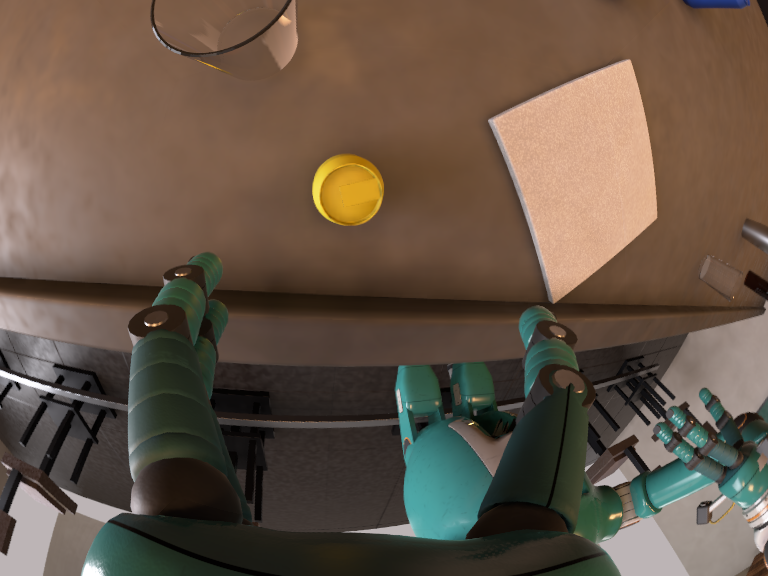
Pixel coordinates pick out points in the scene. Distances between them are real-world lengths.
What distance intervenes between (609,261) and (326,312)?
35.6 centimetres

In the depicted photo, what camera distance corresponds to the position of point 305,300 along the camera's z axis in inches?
9.84

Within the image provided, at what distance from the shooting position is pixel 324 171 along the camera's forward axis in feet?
0.594

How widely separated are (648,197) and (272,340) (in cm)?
46.3

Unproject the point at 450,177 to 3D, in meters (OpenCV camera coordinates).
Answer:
(0.055, -0.091, 0.240)

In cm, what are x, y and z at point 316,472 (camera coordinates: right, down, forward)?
(-50.4, 137.8, 198.2)

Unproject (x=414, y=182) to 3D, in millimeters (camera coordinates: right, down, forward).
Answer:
(24, -85, 237)

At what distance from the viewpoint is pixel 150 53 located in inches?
5.40

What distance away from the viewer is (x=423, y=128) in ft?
0.711

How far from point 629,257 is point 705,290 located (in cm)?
48.8

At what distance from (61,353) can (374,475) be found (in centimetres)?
242.2

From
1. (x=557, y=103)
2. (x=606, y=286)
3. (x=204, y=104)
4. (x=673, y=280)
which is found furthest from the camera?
(x=673, y=280)

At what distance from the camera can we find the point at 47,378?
1141mm

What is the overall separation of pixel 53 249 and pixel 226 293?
21.0 centimetres

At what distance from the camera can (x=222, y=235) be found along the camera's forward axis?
8.77 inches

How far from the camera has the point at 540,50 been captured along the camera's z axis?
194mm

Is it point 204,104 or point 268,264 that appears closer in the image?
point 204,104

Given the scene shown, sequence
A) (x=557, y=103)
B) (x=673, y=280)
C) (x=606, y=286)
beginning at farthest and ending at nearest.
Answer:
(x=673, y=280) → (x=606, y=286) → (x=557, y=103)

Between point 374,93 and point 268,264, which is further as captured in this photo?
point 268,264

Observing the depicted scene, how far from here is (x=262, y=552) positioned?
0.024 metres

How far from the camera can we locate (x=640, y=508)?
0.350 m

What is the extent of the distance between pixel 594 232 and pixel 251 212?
0.347 m
